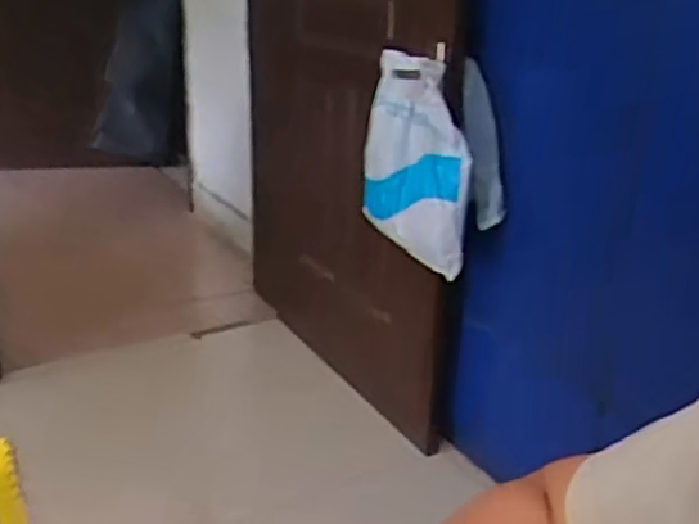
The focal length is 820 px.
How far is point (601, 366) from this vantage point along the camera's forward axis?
5.649 feet

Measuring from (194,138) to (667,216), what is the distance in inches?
45.74

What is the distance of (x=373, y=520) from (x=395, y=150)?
77.6cm

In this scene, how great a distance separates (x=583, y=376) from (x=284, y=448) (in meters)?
0.657

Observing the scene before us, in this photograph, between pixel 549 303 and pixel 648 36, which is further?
pixel 549 303

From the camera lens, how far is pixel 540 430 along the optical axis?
1750 mm

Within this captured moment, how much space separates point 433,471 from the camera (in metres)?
1.734

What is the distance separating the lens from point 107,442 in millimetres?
1706

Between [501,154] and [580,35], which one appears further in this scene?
[501,154]

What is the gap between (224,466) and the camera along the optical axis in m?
1.713

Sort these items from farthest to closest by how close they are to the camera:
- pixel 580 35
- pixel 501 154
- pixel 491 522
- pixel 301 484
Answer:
pixel 301 484 > pixel 501 154 > pixel 580 35 > pixel 491 522

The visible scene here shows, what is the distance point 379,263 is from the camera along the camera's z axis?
5.581 ft

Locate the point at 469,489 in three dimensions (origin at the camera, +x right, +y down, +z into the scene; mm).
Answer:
(254, 483, 1726)

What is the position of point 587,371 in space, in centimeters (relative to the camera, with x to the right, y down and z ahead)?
(50.7, 23.3, 173.4)

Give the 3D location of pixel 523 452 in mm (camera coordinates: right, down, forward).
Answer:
(375, 411, 1756)

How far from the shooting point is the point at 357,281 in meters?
1.733

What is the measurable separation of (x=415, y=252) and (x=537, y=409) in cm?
46.5

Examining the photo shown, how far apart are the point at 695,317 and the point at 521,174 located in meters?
0.503

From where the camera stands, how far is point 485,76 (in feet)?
4.701

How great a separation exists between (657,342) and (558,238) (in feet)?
1.056

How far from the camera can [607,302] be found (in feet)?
5.548

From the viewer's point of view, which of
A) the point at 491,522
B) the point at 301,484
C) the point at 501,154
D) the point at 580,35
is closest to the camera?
the point at 491,522

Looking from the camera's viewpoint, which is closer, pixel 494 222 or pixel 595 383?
pixel 494 222
